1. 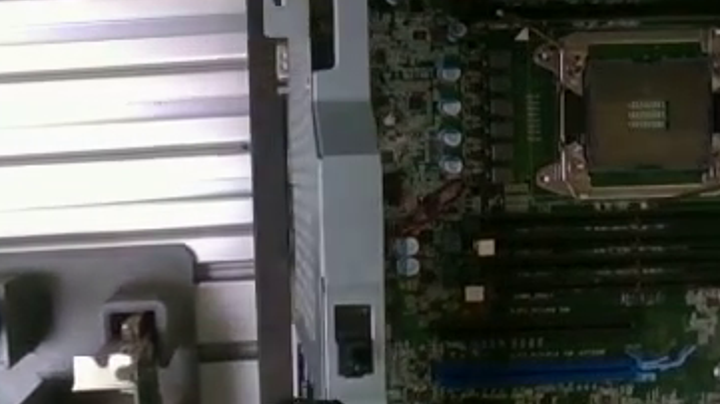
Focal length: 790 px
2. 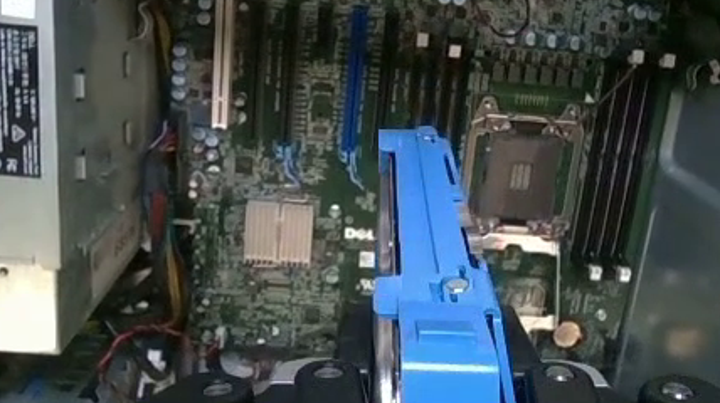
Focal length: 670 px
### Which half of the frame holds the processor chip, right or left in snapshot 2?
right

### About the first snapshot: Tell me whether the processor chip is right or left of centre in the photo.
right

